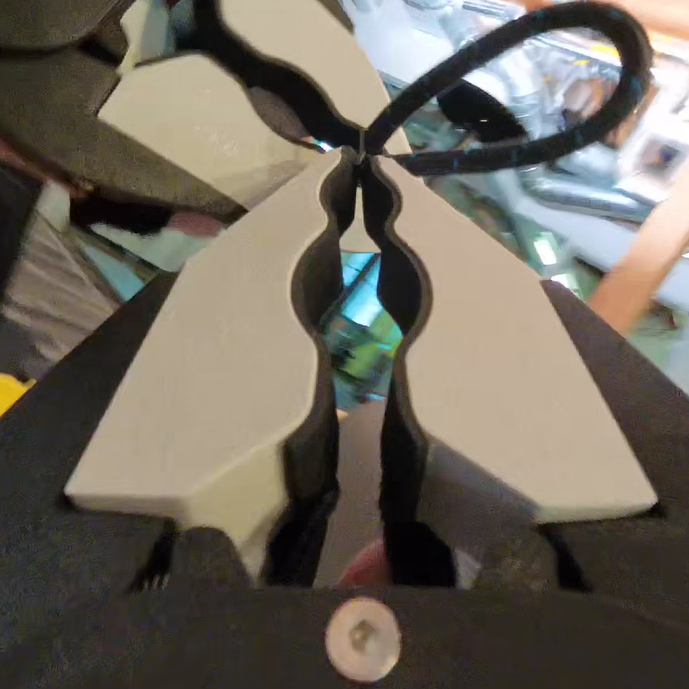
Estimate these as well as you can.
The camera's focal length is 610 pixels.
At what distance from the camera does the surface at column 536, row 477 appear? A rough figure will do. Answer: 7 cm
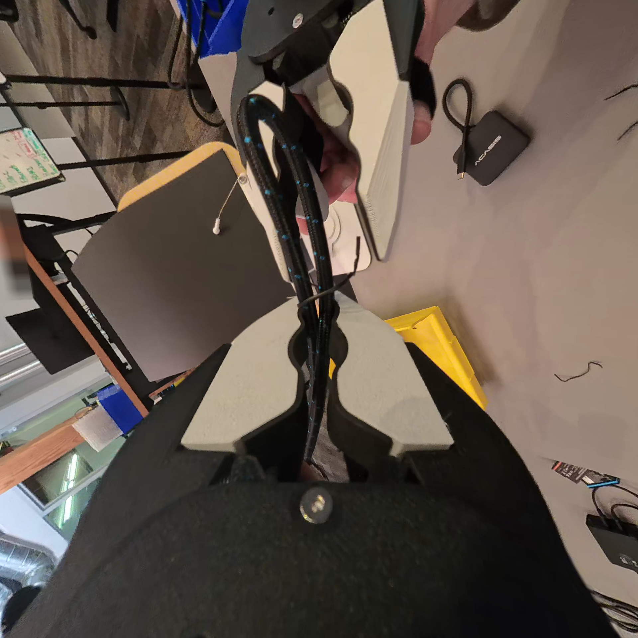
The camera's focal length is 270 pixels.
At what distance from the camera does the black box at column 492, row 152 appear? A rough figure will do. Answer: 32 cm
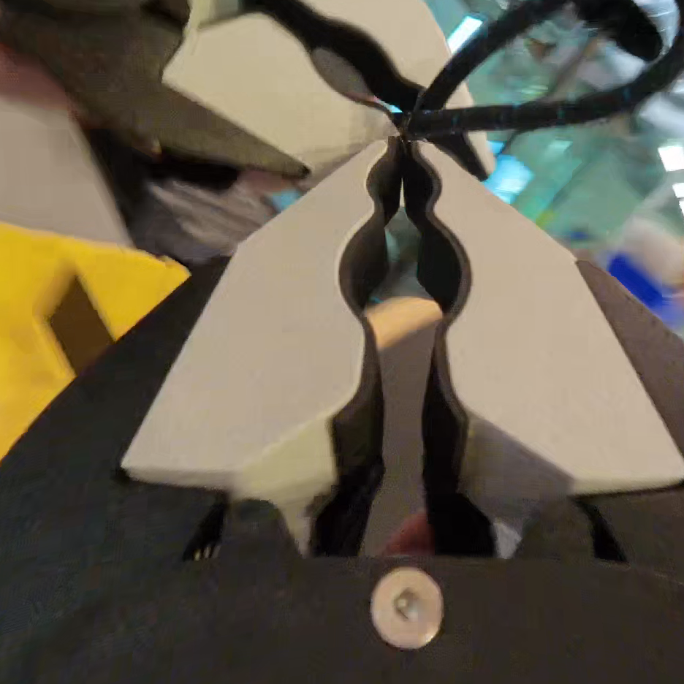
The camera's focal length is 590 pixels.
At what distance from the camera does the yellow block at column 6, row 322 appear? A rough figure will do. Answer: 68 cm
